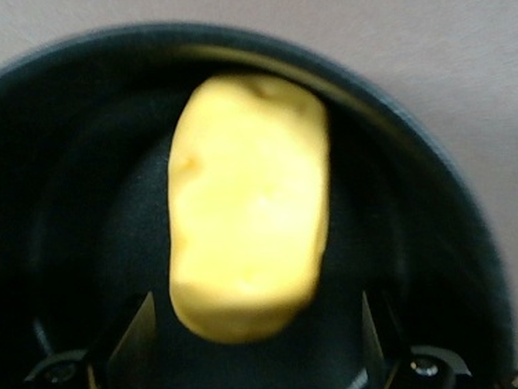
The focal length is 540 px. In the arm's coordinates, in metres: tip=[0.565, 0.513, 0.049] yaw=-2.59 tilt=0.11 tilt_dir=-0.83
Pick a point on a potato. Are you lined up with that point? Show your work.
Potato: at (248, 168)
Spot straight below the gripper: (257, 313)
Gap right in the picture ≈ -0.002 m
Gap up in the picture ≈ 0.045 m
Picture right, in the arm's axes = (cos(yaw), sin(yaw)) = (cos(-2.59), sin(-2.59)) = (-0.852, -0.524)
Picture up, in the arm's axes = (-sin(yaw), cos(yaw)) = (0.524, -0.852)
Move = gap right × picture right + gap up × picture up = -0.002 × (-0.852, -0.524) + 0.045 × (0.524, -0.852) = (0.025, -0.037) m
New position = tip + move = (0.565, 0.513) + (0.025, -0.037) = (0.590, 0.476) m
Length of the move = √(0.025² + (-0.037)²) = 0.045 m
Lined up (within 0.02 m)? 0.045 ≥ 0.02, so no
